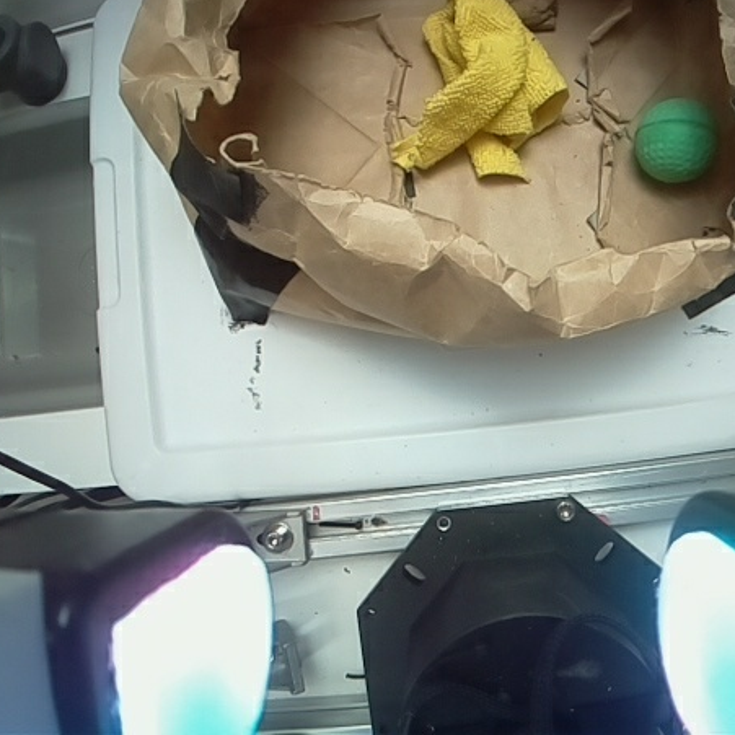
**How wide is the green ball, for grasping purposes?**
~3.9 centimeters

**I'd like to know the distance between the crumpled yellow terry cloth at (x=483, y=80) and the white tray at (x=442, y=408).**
~15.6 centimeters

